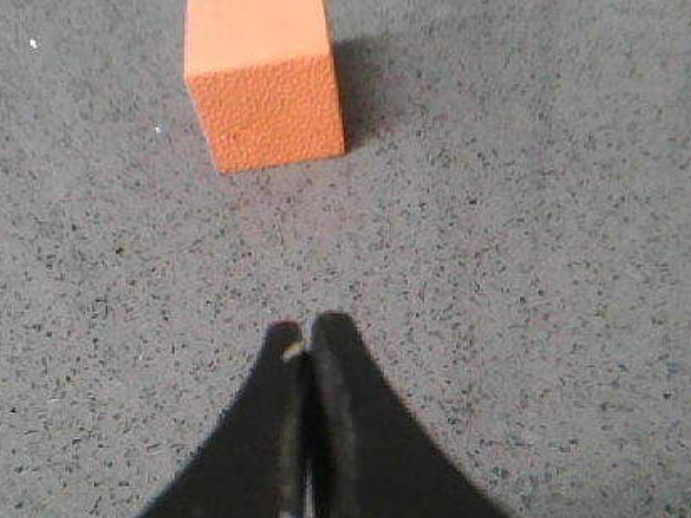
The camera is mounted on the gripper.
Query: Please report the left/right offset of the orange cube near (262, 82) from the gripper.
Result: Left: 0.9 in.
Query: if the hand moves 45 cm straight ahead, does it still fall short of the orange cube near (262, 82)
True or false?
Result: False.
